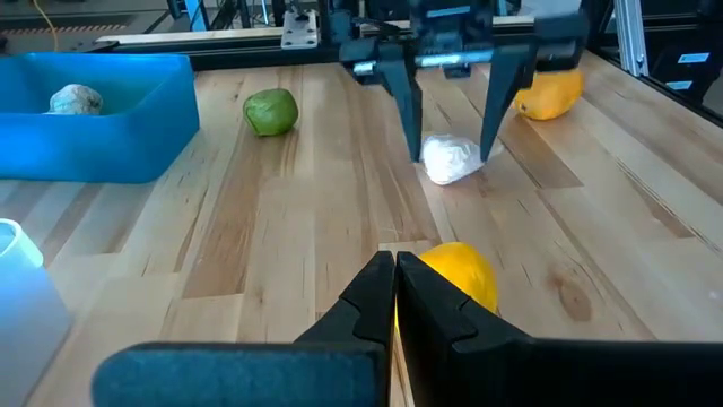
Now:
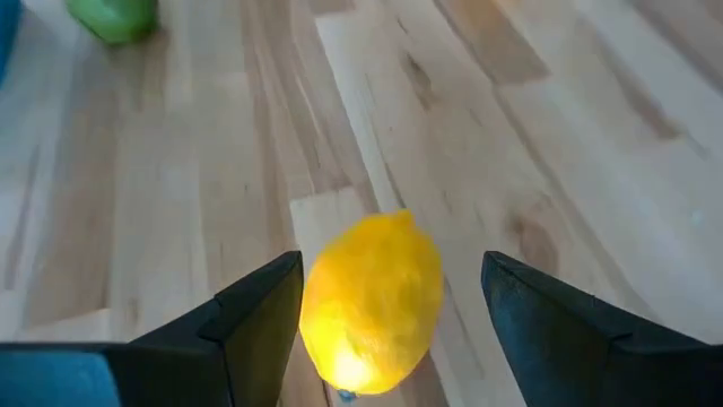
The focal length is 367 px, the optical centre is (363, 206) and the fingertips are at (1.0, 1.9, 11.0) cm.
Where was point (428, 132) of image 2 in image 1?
[485, 212]
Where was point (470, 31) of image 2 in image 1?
[520, 152]
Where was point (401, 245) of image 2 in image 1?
[469, 258]
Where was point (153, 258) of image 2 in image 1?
[277, 266]
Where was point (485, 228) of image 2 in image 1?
[530, 280]
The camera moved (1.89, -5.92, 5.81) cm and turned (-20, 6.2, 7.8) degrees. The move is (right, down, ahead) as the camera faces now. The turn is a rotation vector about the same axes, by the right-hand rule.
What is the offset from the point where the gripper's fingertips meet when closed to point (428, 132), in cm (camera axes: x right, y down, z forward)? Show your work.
In image 1: (485, 212)
Lens distortion: small
With the camera's turn undone = (485, 212) rotated by (20, -6.2, -7.8) degrees = (439, 66)
Disparity in y = 66 - 132 = -66 px
Pixels from centre = 66 - 206 = -140 px
Depth = (focal length * move down - pixels from centre * move ahead) / disparity = (367 * (-5.92) - (-140) * 5.81) / (-66) = (-2172.64 - (-813.4)) / (-66) = -1359.24 / (-66) = 20.6 cm
Right of the camera = (x - centre x) * depth / focal length = (428 - 363) * 20.6 / 367 = 3.6 cm
Down from the camera = (y - centre y) * depth / focal length = (132 - 206) * 20.6 / 367 = -4.2 cm
From the fingertips = (right, down, depth) - fingertips = (3.6, -4.2, 20.6) - (1.0, 1.9, 11.0) = (2.6, -6.1, 9.6) cm
Would closing now pinch that exact spot? no
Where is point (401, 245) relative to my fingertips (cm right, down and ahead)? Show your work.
In image 1: (469, 258)
Lens distortion: small
With the camera's turn undone = (469, 258) rotated by (20, -6.2, -7.8) degrees = (426, 117)
Disparity in y = 117 - 245 = -128 px
Pixels from centre = 117 - 206 = -89 px
Depth = (focal length * move down - pixels from centre * move ahead) / disparity = (367 * (-5.92) - (-89) * 5.81) / (-128) = (-2172.64 - (-517.09)) / (-128) = -1655.55 / (-128) = 12.9 cm
Right of the camera = (x - centre x) * depth / focal length = (401 - 363) * 12.9 / 367 = 1.3 cm
Down from the camera = (y - centre y) * depth / focal length = (245 - 206) * 12.9 / 367 = 1.4 cm
From the fingertips = (right, down, depth) - fingertips = (1.3, 1.4, 12.9) - (1.0, 1.9, 11.0) = (0.3, -0.5, 1.9) cm
Would closing now pinch that exact spot? no
